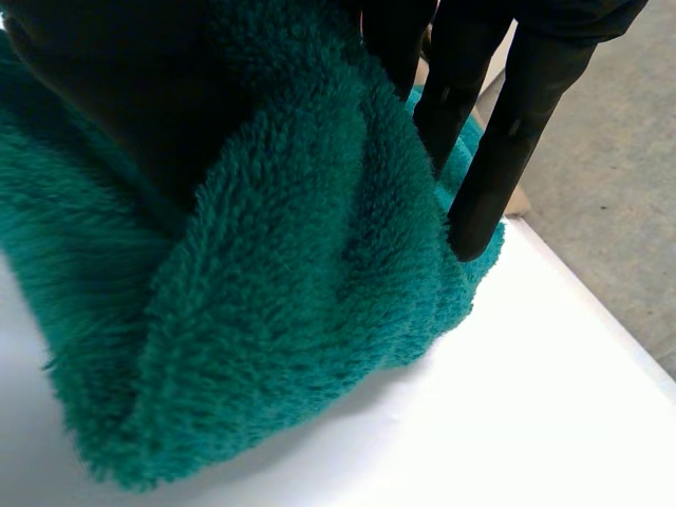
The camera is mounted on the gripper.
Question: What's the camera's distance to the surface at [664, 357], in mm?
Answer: Approx. 546 mm

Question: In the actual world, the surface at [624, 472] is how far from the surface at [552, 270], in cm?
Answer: Approx. 33.8 cm

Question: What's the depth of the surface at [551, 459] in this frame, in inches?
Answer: Approx. 7.0 in

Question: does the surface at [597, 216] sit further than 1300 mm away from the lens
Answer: No

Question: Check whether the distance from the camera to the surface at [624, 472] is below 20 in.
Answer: Yes

